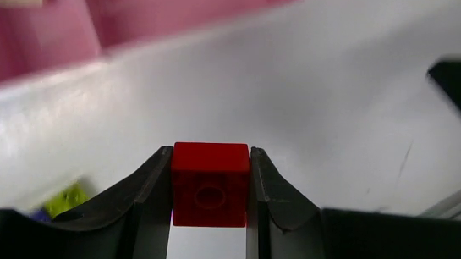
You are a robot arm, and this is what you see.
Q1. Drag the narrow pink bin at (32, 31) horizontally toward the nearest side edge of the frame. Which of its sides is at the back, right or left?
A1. Right.

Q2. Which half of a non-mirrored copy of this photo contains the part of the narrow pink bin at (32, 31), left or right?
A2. Left.

